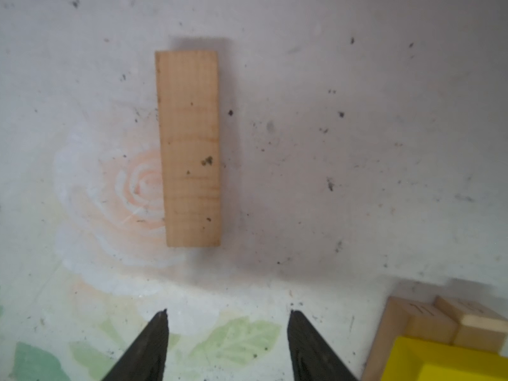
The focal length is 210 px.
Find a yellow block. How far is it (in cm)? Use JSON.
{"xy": [421, 360], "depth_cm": 9.0}
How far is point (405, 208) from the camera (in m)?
0.107
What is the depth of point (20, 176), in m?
0.105
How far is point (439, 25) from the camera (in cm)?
9.3
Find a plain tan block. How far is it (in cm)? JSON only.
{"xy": [478, 322], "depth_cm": 10.2}
